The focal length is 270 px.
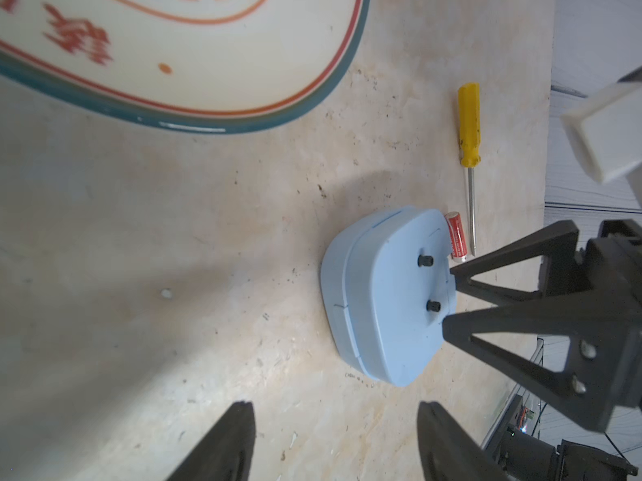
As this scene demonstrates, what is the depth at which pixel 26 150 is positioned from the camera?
8.0cm

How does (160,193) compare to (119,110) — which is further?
(160,193)

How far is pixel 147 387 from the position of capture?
0.100m

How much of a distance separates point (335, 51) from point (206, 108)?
0.068 meters

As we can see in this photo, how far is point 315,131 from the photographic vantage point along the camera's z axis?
0.485 feet

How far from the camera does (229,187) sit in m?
0.118

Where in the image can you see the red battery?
(457, 240)

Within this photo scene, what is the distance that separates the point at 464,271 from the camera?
17.9cm

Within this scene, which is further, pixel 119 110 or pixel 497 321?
pixel 497 321

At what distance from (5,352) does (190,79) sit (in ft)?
0.306

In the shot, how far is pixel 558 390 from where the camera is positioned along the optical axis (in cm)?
12.6

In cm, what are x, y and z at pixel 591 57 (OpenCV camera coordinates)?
(48.4, -30.8, 49.2)

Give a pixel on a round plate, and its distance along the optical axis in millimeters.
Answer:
(182, 119), 88 millimeters

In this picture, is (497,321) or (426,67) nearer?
(497,321)

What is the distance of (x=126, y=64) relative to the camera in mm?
85

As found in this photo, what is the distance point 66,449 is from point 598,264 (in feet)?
0.764

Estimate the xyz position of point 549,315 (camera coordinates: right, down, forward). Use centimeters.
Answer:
(10.1, 3.1, 11.6)

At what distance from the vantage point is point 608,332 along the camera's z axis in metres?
0.101

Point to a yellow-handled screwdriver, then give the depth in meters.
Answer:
(469, 123), 0.250 meters

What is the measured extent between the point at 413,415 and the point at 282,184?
221mm
